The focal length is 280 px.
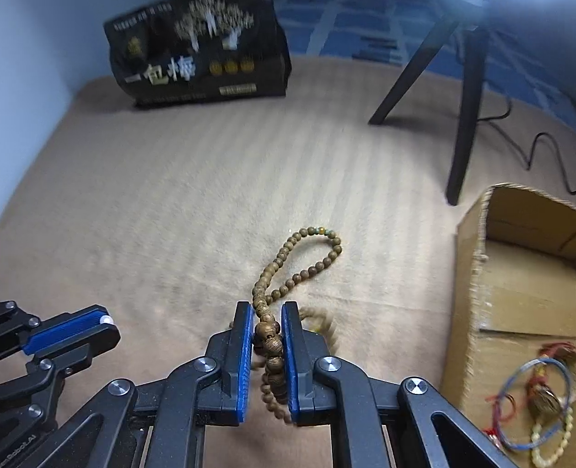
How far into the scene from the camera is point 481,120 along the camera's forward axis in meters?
0.267

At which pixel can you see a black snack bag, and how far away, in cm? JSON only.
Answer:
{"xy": [199, 56], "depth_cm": 27.6}

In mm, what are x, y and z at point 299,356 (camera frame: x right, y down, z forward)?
(4, 37, 80)

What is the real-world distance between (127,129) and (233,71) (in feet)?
0.580

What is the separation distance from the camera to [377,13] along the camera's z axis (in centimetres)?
48.5

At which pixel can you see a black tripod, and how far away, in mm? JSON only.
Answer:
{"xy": [468, 86], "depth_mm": 164}

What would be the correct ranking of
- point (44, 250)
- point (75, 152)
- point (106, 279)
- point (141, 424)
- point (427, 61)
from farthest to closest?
point (75, 152)
point (44, 250)
point (106, 279)
point (427, 61)
point (141, 424)

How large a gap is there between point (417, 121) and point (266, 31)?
193 mm

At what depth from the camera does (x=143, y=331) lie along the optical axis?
0.198 metres

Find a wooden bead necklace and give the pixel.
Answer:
[295,263]

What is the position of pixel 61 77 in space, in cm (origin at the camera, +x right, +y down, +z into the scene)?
(-45.1, -32.4, 36.3)

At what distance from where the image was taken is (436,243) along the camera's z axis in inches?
8.13

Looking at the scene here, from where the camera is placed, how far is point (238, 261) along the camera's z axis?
0.720 feet

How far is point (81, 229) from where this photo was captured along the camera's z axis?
0.852 ft

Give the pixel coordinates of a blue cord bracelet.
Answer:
(568, 392)

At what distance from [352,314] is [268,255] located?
7.9cm

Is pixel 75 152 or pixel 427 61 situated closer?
pixel 427 61

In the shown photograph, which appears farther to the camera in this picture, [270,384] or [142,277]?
[142,277]

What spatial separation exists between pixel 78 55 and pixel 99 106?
0.582ft

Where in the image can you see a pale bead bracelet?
(551,445)

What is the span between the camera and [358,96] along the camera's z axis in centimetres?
30.2

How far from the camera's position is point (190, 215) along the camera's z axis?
0.247 metres

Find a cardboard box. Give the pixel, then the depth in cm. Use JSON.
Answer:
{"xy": [474, 253], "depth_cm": 13.9}
